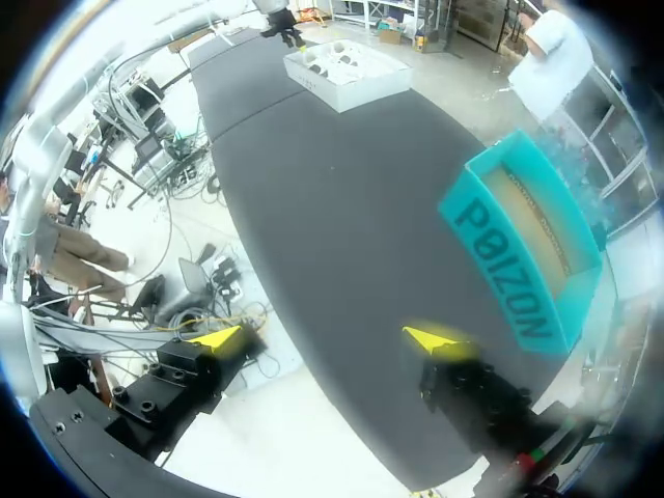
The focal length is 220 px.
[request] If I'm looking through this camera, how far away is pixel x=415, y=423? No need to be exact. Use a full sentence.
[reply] From the lens, pixel x=415, y=423 is about 31 cm away.
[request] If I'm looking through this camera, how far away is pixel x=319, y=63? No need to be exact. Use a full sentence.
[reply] From the lens, pixel x=319, y=63 is about 53 cm away.
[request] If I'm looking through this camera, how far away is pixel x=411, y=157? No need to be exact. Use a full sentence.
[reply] From the lens, pixel x=411, y=157 is about 48 cm away.
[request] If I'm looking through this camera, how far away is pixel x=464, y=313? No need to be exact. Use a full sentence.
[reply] From the lens, pixel x=464, y=313 is about 36 cm away.
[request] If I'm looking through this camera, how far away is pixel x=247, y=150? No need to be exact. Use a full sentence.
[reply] From the lens, pixel x=247, y=150 is about 55 cm away.
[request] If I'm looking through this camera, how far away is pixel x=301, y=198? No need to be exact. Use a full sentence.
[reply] From the lens, pixel x=301, y=198 is about 48 cm away.
